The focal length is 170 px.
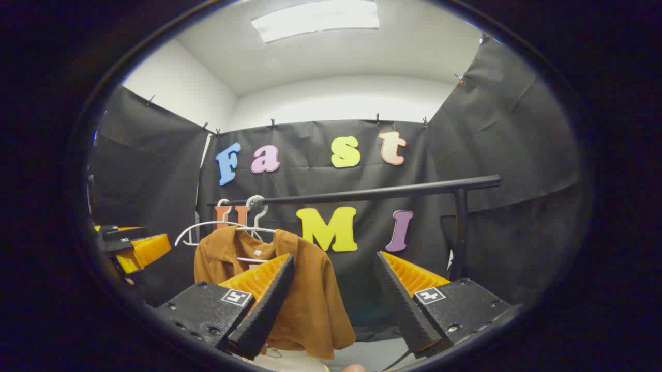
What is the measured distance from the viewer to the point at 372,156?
1.026 metres

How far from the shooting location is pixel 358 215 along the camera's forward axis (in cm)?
92.9

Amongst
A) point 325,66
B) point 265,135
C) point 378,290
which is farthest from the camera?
point 325,66

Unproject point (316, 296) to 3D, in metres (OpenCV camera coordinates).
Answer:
(-0.038, 0.296, 0.324)

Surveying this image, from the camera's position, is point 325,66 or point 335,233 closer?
point 335,233

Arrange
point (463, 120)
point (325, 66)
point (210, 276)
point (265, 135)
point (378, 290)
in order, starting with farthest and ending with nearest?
point (325, 66), point (265, 135), point (378, 290), point (463, 120), point (210, 276)

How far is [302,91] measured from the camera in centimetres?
154.4

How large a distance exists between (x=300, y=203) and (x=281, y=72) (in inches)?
83.71

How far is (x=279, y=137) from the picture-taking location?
1.043m

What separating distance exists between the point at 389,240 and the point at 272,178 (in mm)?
824

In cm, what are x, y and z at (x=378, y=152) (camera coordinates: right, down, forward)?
(30.3, -27.9, 103.4)

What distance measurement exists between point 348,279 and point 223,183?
107.6cm

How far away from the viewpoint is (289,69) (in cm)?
145.3

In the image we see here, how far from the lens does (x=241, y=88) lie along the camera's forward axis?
1.593 m

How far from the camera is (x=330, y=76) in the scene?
1.616 metres

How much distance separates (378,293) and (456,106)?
1.445m

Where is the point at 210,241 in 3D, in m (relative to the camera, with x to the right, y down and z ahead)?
(-0.320, 0.153, 0.327)

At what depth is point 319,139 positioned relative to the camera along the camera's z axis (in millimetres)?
1049

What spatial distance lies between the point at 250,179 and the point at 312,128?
57.1 cm

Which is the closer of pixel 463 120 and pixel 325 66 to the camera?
pixel 463 120

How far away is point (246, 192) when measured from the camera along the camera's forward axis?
0.938m

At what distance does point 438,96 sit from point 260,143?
7.065ft
